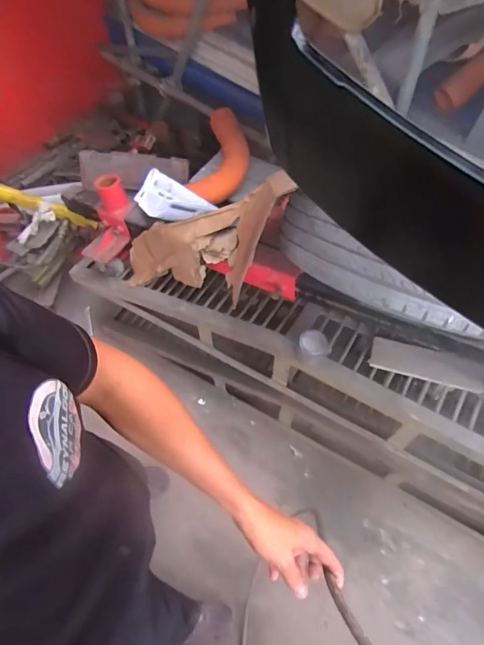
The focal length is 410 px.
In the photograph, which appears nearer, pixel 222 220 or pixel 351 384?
pixel 351 384

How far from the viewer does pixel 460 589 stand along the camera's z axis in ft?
3.96

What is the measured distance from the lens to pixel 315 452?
1429 mm

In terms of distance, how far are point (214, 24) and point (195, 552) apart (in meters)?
2.04

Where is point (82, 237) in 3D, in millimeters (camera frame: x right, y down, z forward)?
(-692, -368, 1773)

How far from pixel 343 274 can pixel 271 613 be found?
1048 mm

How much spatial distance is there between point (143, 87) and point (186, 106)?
10.71 inches

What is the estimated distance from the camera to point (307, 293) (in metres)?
1.17

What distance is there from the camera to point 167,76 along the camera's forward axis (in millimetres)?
2067

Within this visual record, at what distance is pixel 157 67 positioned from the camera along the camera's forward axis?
2.10m

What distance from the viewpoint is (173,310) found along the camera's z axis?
131.3 centimetres

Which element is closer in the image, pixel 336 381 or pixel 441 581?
pixel 336 381

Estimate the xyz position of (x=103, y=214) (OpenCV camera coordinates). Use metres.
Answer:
(-0.476, -0.372, 1.412)

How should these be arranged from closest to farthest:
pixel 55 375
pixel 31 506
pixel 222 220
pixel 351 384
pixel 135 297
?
pixel 31 506
pixel 55 375
pixel 351 384
pixel 222 220
pixel 135 297

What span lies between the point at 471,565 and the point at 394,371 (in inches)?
27.36

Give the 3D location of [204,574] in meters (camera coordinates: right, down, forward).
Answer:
(-0.117, 0.783, 1.239)

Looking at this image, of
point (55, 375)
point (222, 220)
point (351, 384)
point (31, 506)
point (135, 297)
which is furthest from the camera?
point (135, 297)

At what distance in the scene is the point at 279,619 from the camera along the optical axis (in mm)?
1196

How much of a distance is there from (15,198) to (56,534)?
5.121 ft

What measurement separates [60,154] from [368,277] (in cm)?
205.3

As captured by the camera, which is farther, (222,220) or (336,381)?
(222,220)

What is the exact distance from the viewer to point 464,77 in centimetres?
147.0

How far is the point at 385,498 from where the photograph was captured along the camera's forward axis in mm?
1329
